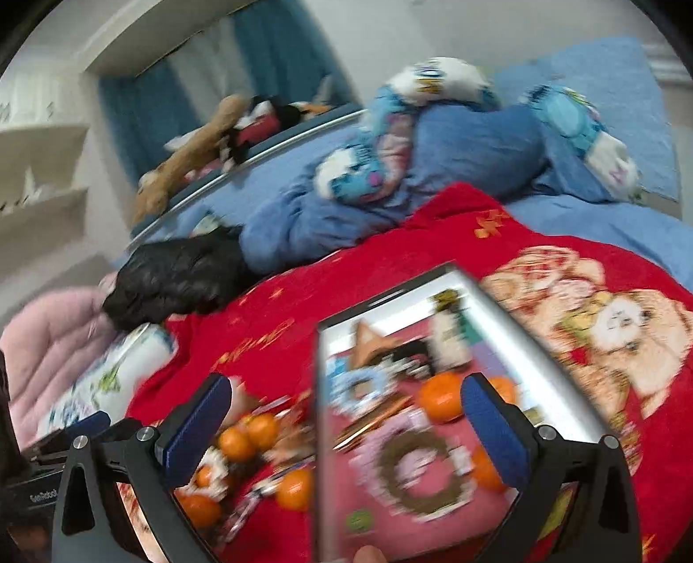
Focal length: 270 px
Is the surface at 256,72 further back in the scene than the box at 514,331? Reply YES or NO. YES
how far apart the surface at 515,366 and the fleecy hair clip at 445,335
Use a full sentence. The actual distance between the surface at 515,366 and the fleecy hair clip at 445,335 is close to 0.077 m.
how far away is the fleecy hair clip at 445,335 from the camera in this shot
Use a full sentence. The distance from the camera to the fleecy hair clip at 445,335 is 0.248 m.
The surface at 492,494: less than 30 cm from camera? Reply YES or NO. YES
